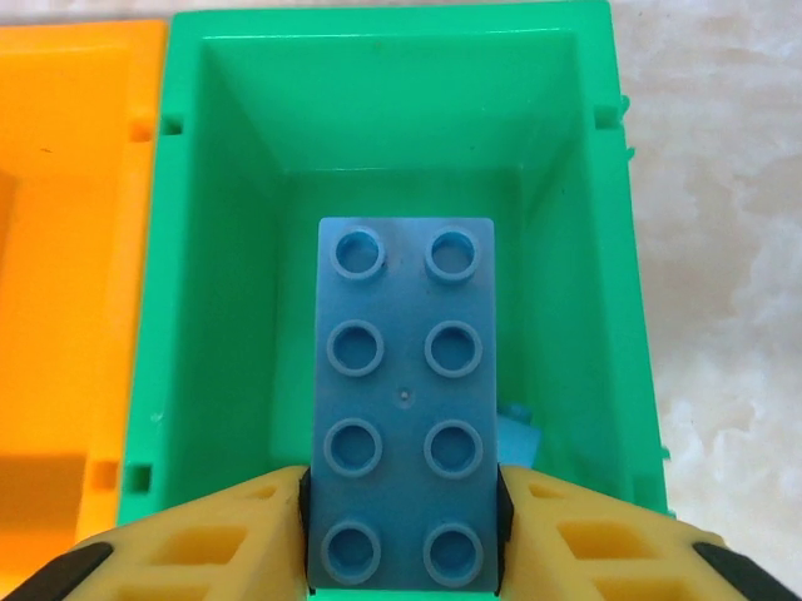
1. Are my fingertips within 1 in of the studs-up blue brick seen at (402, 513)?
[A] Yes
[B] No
[A] Yes
